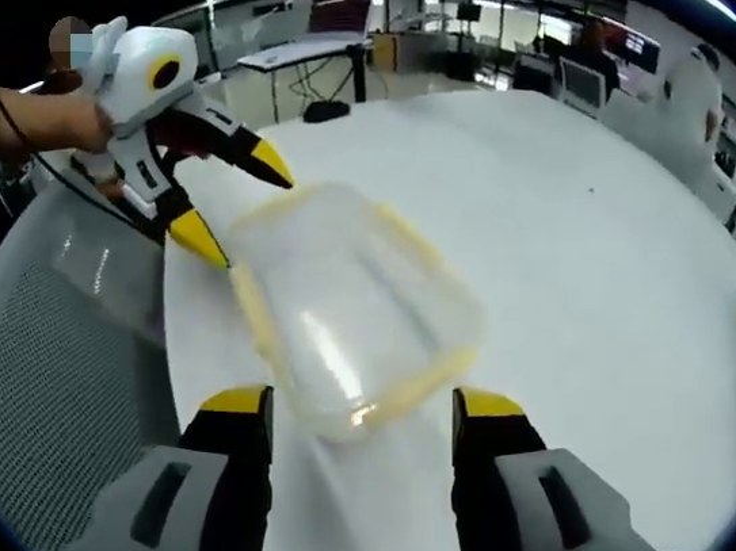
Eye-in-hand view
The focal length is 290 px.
[INFO] distance from camera to the spot at pixel x=420, y=283: 0.246 m
[INFO] the spot at pixel x=510, y=113 camera distance: 0.561 m
[INFO] lens-to-spot at pixel x=428, y=413 distance: 0.176 m
[INFO] the spot at pixel x=449, y=410 camera distance: 0.176 m
[INFO] the spot at pixel x=572, y=366 depth value: 0.184 m
